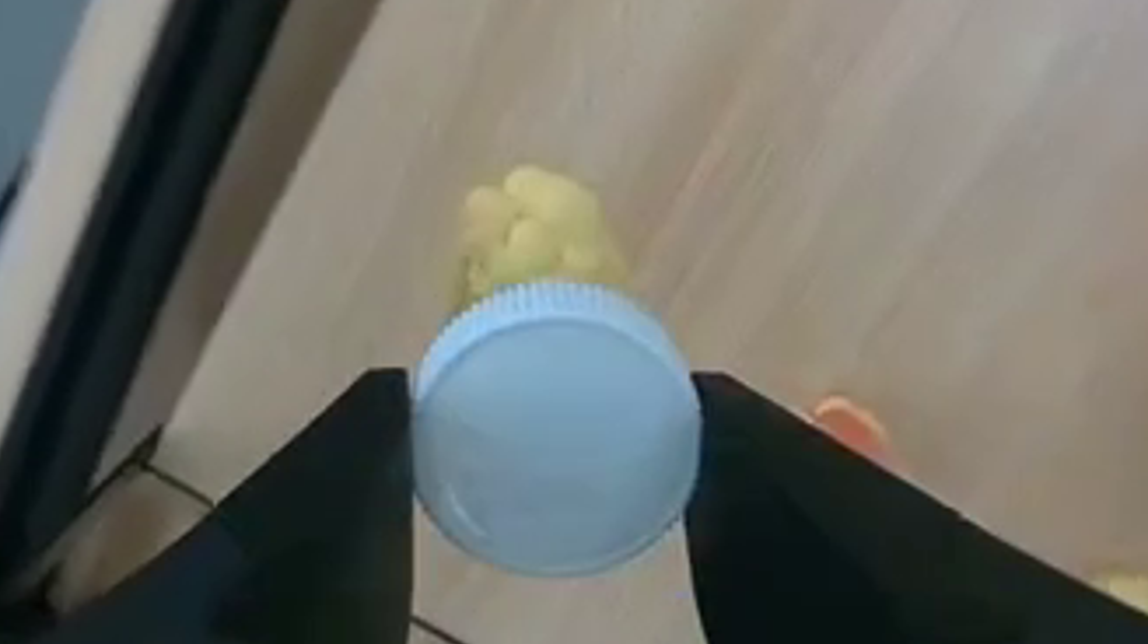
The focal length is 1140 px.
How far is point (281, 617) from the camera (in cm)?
6.2
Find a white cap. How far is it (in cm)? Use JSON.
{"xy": [558, 407], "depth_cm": 9.5}
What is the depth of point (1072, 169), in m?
0.195
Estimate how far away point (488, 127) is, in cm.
20.8
